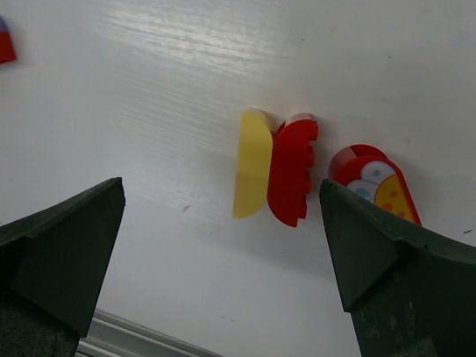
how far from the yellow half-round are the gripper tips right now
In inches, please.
1.9 inches.
